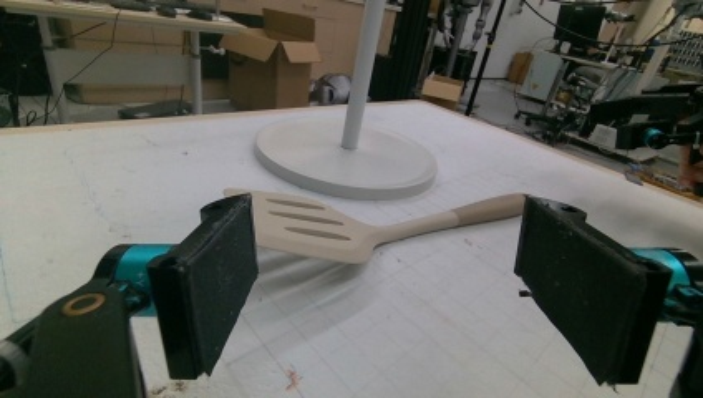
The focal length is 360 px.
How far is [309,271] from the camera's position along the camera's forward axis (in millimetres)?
234

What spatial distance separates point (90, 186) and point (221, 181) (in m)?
0.098

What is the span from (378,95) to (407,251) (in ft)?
7.238

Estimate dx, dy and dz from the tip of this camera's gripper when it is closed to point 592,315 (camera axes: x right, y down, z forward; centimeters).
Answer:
(3.7, 1.7, -4.2)

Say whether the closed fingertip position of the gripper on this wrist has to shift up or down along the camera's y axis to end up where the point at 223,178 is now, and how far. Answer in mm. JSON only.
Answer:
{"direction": "up", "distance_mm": 24}

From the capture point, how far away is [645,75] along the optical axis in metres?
3.057

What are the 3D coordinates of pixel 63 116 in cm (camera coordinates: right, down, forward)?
(-129.3, -36.4, 160.8)

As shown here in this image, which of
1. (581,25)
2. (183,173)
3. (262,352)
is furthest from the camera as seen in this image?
(581,25)

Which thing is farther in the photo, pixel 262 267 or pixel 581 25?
pixel 581 25

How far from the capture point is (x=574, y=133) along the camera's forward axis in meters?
3.215

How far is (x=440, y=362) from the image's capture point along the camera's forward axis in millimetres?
189

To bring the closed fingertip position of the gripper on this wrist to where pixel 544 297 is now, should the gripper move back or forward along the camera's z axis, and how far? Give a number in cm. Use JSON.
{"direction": "back", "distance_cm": 2.4}

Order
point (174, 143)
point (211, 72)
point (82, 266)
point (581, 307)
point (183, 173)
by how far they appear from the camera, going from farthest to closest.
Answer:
point (211, 72), point (174, 143), point (183, 173), point (82, 266), point (581, 307)

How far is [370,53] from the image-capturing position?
0.363 metres

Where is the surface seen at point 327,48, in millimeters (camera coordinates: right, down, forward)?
(-175, -1152, 2779)

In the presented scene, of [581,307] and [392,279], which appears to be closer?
[581,307]

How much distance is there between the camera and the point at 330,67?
2866 millimetres

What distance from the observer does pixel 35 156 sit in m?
0.304

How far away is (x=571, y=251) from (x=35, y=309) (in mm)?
228

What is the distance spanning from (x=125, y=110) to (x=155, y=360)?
233.6 cm

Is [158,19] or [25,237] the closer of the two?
[25,237]

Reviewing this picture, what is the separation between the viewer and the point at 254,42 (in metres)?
2.084

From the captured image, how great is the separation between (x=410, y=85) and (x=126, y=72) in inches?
57.32

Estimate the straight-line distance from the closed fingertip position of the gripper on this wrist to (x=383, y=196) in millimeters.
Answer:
227

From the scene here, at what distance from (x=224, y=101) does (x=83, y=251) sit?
2431 millimetres

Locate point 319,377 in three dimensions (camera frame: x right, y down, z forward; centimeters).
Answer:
(-1.5, 8.5, 16.9)

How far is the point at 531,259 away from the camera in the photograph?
9.5cm
